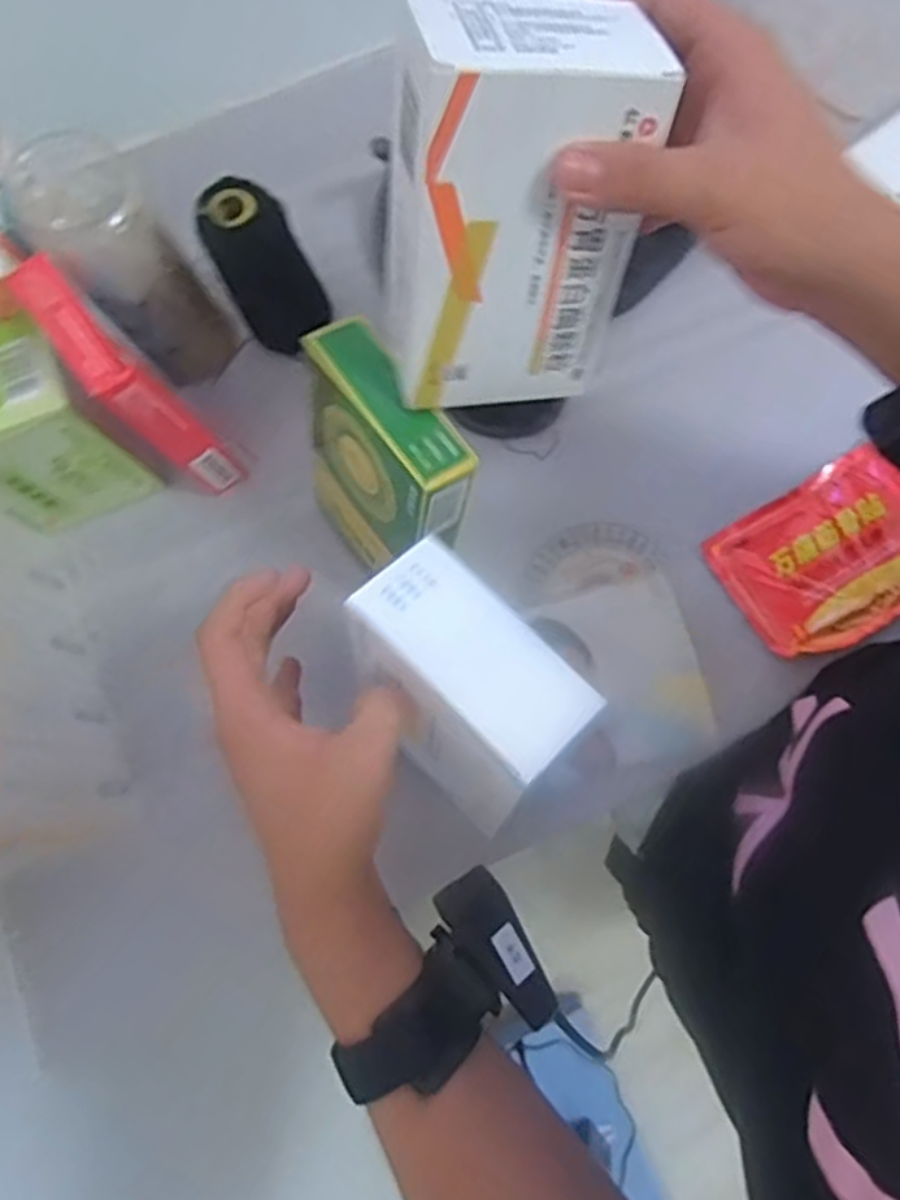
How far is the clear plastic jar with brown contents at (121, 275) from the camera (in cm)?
46.9
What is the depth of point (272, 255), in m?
0.471
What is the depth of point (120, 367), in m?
0.438
